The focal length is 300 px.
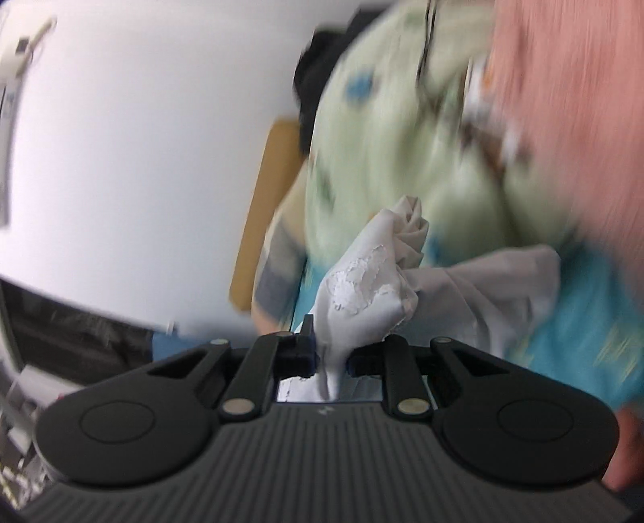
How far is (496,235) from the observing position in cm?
22.9

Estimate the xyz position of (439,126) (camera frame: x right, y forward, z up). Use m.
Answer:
(0.116, 0.273, 0.127)

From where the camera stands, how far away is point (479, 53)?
22.2cm

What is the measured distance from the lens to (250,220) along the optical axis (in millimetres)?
1198

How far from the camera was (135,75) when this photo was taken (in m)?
0.890

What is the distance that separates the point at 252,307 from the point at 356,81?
0.836 metres

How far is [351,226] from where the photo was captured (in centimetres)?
42.0

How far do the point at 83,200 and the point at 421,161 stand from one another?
1.420 m

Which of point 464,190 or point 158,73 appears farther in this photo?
point 158,73

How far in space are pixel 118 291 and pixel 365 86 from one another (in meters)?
1.496

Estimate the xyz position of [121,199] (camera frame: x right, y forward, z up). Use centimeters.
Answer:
(-90.6, 108.5, 22.0)

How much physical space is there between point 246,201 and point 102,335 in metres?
1.308

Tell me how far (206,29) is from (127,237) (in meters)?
0.976

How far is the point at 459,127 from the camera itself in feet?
0.817

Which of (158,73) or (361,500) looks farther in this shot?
(158,73)

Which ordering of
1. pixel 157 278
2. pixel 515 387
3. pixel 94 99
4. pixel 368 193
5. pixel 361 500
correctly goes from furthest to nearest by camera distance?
pixel 157 278, pixel 94 99, pixel 368 193, pixel 515 387, pixel 361 500

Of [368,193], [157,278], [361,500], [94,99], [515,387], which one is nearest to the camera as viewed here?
[361,500]

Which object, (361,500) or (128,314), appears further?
(128,314)

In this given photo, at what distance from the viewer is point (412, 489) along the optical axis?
0.034m

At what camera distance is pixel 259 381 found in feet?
0.220

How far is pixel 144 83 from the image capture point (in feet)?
3.017

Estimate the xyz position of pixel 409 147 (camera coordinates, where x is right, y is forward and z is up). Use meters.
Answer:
(0.089, 0.302, 0.111)

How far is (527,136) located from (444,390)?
19.8cm
